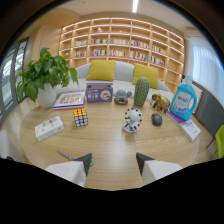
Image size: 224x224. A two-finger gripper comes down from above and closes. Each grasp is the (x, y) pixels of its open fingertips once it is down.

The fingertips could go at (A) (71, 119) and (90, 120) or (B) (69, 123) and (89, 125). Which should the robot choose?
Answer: A

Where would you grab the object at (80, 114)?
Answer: [[72, 118], [89, 116]]

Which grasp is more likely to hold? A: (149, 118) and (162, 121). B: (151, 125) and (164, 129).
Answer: A

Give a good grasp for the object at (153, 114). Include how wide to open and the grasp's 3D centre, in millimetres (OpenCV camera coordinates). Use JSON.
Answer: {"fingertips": [[149, 119], [162, 121]], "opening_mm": 77, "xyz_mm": [231, 42, 413]}

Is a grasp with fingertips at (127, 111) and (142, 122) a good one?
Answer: Yes

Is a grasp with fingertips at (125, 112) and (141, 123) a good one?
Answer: Yes

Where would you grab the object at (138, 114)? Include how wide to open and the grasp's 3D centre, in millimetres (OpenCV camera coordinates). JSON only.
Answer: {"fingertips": [[126, 115], [143, 119]], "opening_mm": 67, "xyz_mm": [89, 20, 334]}

